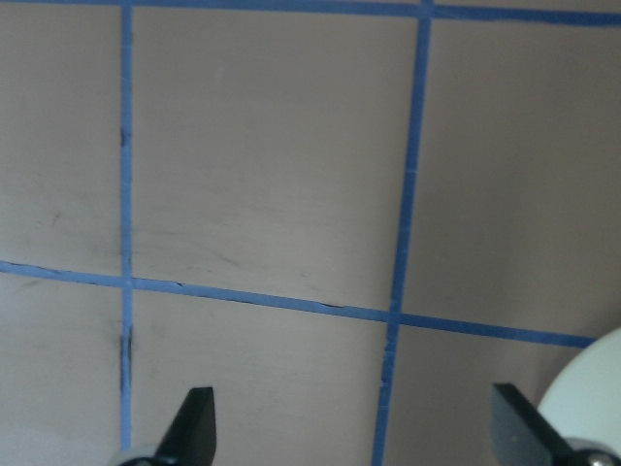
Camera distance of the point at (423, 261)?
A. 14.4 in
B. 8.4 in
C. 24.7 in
A.
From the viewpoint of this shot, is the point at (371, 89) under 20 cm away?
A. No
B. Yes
A.
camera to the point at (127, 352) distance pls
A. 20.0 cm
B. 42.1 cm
B.
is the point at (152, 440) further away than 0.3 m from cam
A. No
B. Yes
B.
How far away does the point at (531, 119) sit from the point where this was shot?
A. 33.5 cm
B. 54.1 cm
A.
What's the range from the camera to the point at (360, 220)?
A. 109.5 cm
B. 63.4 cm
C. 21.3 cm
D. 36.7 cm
D.
